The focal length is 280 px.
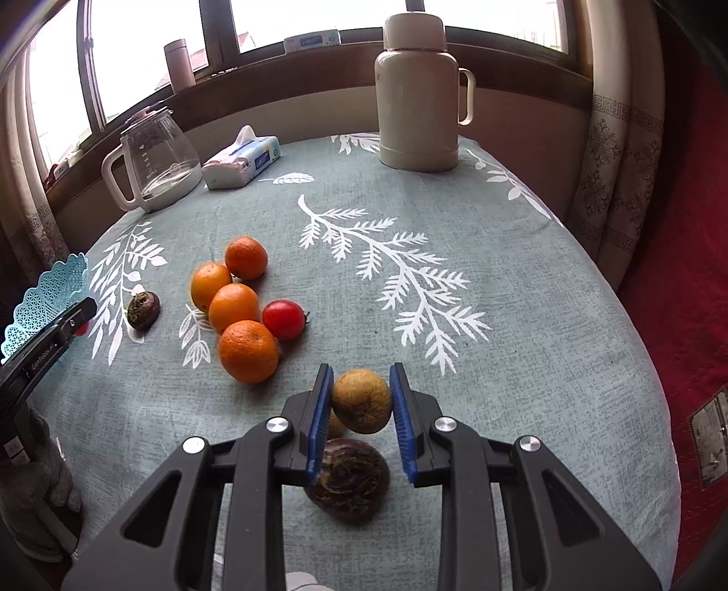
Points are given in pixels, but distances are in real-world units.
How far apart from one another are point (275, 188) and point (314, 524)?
1.237 ft

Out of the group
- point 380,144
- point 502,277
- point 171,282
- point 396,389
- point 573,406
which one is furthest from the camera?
point 380,144

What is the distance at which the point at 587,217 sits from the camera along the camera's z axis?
61.5cm

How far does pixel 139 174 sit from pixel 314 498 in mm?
587

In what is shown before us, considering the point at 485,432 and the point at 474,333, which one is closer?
the point at 485,432

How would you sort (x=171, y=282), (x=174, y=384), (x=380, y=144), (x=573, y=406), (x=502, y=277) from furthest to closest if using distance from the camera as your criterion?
1. (x=380, y=144)
2. (x=171, y=282)
3. (x=502, y=277)
4. (x=174, y=384)
5. (x=573, y=406)

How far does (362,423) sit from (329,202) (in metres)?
0.26

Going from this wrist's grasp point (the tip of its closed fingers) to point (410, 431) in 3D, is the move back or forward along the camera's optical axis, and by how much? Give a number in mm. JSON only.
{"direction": "back", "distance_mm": 55}

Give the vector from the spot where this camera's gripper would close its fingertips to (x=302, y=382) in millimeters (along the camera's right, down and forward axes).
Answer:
(-38, 15, 37)

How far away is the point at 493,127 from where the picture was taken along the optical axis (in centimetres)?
55.6

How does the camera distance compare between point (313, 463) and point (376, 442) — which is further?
point (376, 442)

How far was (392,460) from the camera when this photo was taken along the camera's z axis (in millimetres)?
129

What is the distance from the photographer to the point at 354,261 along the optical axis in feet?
0.78

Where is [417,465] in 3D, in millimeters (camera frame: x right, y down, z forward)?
(15, 44, 64)

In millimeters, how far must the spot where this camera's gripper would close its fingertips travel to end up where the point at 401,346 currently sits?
55

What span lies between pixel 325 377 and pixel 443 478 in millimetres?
61

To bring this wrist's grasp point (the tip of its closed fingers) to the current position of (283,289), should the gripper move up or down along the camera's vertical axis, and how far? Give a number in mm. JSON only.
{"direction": "up", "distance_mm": 45}

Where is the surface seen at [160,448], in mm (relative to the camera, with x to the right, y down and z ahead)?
(-133, 99, 130)

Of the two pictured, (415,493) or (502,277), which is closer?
(415,493)

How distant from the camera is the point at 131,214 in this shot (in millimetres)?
426

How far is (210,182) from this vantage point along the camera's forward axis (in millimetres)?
399

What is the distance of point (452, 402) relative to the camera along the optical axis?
14.7cm

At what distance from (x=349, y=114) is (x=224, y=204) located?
0.39 m

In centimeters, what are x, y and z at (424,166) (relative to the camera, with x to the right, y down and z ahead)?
(8.9, -18.9, 35.7)

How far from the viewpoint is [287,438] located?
0.07 meters

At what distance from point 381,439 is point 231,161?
433 mm

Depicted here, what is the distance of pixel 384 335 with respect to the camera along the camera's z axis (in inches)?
7.31
